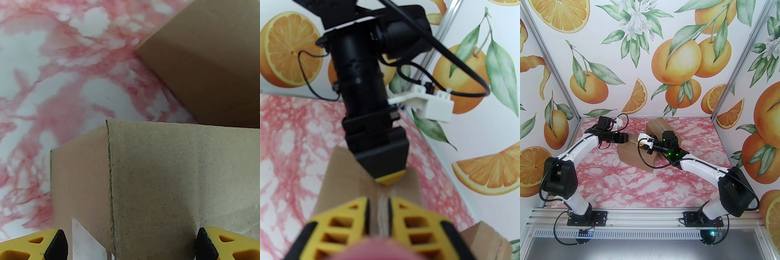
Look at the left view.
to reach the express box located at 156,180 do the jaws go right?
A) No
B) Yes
B
